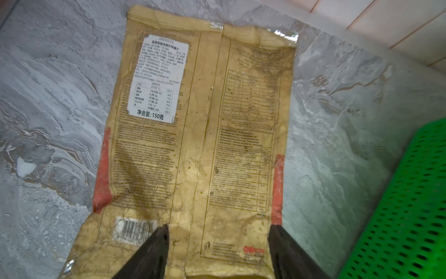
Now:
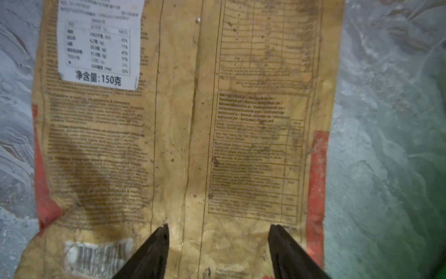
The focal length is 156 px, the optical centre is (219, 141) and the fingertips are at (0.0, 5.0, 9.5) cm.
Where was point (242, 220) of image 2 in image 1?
[232, 210]
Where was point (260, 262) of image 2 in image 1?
[242, 237]
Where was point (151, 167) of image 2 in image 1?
[175, 171]
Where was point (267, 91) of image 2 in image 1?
[249, 129]
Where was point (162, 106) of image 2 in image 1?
[187, 134]
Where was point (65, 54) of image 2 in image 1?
[133, 100]
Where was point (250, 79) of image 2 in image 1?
[239, 121]
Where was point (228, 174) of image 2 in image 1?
[224, 179]
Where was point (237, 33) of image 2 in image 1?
[233, 95]
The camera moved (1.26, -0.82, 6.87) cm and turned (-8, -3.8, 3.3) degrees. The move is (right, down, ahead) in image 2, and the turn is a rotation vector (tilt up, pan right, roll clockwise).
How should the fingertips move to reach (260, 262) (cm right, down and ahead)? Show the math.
Match in image 1: (242, 237)
Lens distortion: small
With the camera's turn undone = (242, 237) rotated by (8, 3.8, -3.3) degrees = (255, 209)
Parallax in y = 209 - 262 = -53 px
Pixels from centre = 209 - 141 = 68 px
Depth = (focal length · move down - pixels from centre · move ahead) / parallax = (156 · (-0.82) - 68 · 6.87) / (-53) = (-127.92 - 467.16) / (-53) = -595.08 / (-53) = 11.2 cm
Right of the camera ≈ 2.9 cm
Down from the camera ≈ 8.1 cm
From the fingertips = (right, down, depth) - fingertips = (2.9, 8.1, 11.2) - (0.0, 5.0, 9.5) = (2.9, 3.1, 1.7) cm
Is that point where the fingertips would close? no
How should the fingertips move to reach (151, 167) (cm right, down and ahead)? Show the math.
Match in image 1: (175, 171)
Lens distortion: small
With the camera's turn undone = (175, 171) rotated by (8, 3.8, -3.3) degrees = (188, 151)
Parallax in x = 188 - 151 = 37 px
Pixels from centre = 188 - 219 = -31 px
Depth = (focal length · move right - pixels from centre · move ahead) / parallax = (156 · 1.26 - (-31) · 6.87) / 37 = (196.56 - (-212.97)) / 37 = 409.53 / 37 = 11.1 cm
Right of the camera ≈ -4.8 cm
Down from the camera ≈ 1.7 cm
From the fingertips = (right, down, depth) - fingertips = (-4.8, 1.7, 11.1) - (0.0, 5.0, 9.5) = (-4.8, -3.3, 1.6) cm
Is that point where the fingertips would close? no
